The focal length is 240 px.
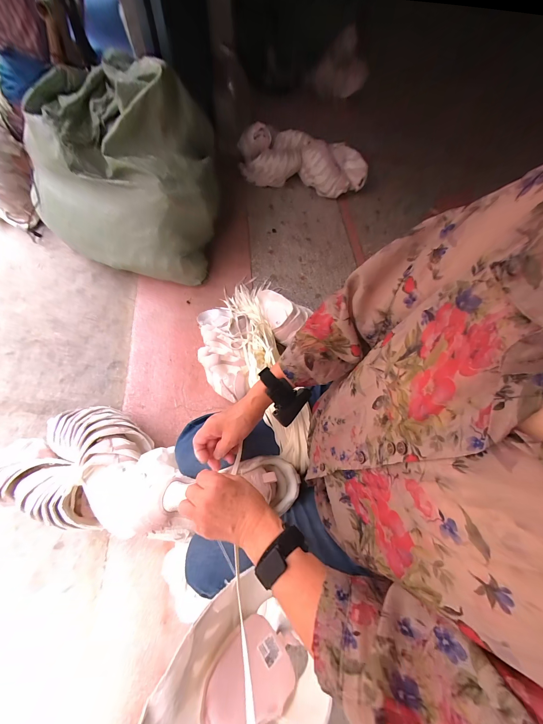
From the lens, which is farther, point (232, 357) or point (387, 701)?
point (232, 357)

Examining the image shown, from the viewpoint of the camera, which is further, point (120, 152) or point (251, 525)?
point (120, 152)

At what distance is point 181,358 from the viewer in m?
0.978

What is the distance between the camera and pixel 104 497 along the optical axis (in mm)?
644

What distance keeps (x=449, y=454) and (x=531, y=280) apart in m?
0.130

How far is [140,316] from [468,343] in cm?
111.7

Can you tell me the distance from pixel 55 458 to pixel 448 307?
100.3 centimetres

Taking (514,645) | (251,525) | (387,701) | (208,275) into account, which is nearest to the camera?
(514,645)

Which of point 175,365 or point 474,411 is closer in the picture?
point 474,411

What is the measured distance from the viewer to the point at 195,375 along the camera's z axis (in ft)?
3.126

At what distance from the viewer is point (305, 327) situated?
360 mm

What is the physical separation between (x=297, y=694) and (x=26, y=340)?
4.347ft

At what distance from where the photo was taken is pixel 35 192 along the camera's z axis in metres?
0.911

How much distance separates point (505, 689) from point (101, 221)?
1.283 meters

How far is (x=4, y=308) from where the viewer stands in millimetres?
1052

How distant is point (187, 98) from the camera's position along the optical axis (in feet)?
2.640

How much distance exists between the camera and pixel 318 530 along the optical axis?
1.262 feet

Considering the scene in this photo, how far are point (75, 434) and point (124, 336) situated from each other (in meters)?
0.446

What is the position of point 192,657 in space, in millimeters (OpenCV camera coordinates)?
(-86, 321, 263)

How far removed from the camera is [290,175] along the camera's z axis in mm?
1463

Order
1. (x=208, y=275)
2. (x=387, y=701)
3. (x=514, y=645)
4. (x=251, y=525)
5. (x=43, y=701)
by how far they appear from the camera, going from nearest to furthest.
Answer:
1. (x=514, y=645)
2. (x=387, y=701)
3. (x=251, y=525)
4. (x=43, y=701)
5. (x=208, y=275)

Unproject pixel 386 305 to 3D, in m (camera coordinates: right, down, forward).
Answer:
(0.133, -0.066, 0.280)

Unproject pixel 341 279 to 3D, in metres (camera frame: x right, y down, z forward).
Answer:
(0.351, -0.415, 1.215)
